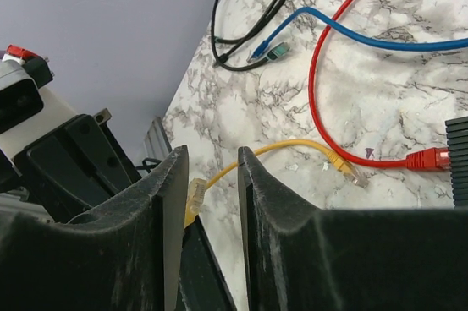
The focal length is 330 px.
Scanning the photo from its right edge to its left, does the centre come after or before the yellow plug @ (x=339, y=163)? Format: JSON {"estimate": "after"}
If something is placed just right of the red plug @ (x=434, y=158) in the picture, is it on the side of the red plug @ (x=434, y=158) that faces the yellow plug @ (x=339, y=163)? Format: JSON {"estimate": "no"}
